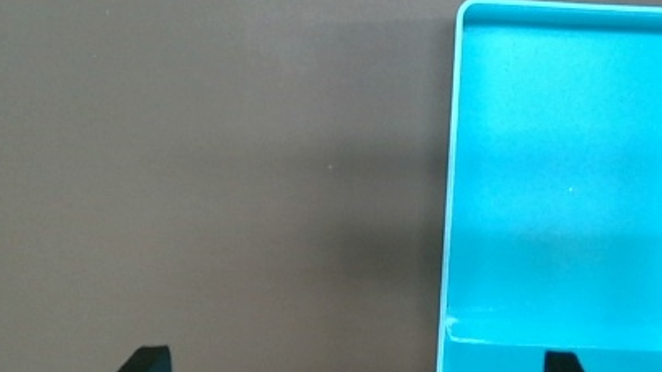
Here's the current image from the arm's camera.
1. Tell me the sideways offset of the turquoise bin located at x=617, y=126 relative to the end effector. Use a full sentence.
Measured sideways from the fingers, the position of the turquoise bin is 7.9 in right.
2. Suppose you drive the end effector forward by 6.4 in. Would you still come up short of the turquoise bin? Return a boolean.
true
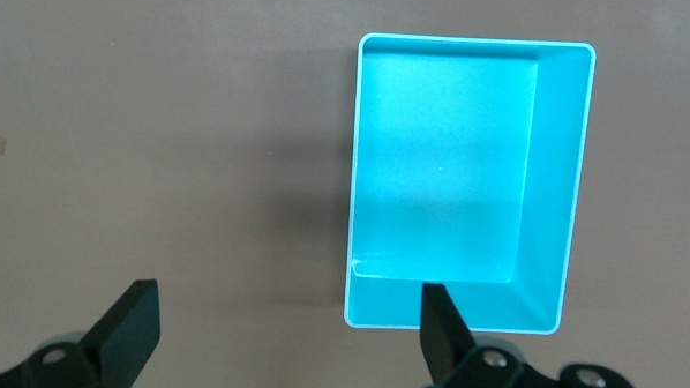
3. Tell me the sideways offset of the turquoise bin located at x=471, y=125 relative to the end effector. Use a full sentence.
Measured sideways from the fingers, the position of the turquoise bin is 7.8 in right.
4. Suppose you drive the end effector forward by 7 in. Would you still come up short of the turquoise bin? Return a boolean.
true
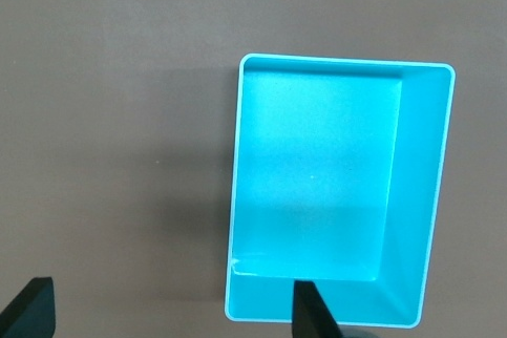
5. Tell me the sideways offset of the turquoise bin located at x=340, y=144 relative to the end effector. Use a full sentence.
Measured sideways from the fingers, the position of the turquoise bin is 7.9 in right.
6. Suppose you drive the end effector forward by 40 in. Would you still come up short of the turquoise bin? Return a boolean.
false
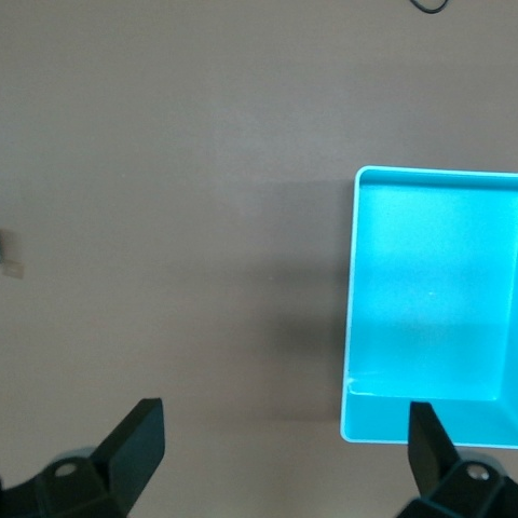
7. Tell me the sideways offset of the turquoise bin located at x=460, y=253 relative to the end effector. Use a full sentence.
Measured sideways from the fingers, the position of the turquoise bin is 8.0 in right.
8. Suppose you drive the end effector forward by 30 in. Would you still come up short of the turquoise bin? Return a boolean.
false
